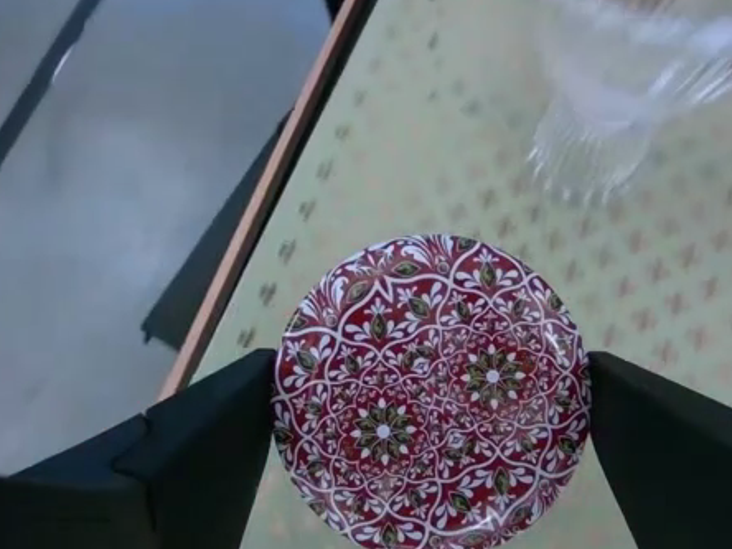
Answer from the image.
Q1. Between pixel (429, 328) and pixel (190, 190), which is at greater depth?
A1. Pixel (190, 190)

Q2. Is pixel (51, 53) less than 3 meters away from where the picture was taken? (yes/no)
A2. Yes

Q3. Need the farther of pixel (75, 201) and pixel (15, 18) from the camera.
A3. Pixel (15, 18)

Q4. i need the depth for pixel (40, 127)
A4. Approximately 1.41 meters

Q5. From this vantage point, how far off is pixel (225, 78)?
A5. Approximately 1.40 meters

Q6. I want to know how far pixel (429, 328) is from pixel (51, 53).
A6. Approximately 1.77 meters

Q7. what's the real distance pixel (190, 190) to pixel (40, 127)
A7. Approximately 0.49 meters

